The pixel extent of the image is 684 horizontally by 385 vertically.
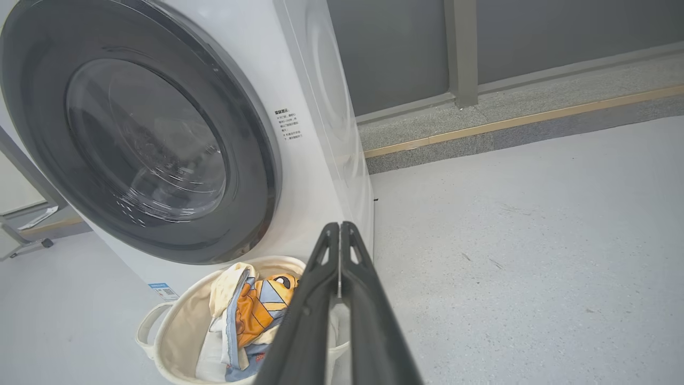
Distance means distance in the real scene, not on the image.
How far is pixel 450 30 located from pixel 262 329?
4.642 feet

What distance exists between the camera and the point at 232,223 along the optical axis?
1.739 ft

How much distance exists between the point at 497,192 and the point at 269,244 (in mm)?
806

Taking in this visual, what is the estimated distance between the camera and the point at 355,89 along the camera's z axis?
1416mm

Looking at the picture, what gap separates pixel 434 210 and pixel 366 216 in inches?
11.84

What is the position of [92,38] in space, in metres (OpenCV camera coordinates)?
(-0.367, -0.257, 0.367)

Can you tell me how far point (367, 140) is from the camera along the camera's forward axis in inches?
51.26

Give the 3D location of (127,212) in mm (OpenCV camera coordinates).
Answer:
(-480, -1, 579)

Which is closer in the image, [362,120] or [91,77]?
[91,77]

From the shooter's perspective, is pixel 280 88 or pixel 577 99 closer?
pixel 280 88

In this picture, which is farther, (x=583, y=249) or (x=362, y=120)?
(x=362, y=120)

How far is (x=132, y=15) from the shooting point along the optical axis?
32.7cm

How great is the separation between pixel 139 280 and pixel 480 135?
1566 mm

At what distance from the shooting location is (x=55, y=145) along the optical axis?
49.3cm

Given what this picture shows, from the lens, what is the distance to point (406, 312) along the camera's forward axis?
64.9 cm

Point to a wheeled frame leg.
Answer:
(26, 243)

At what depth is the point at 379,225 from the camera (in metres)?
0.952

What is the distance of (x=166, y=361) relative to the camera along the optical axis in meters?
0.468
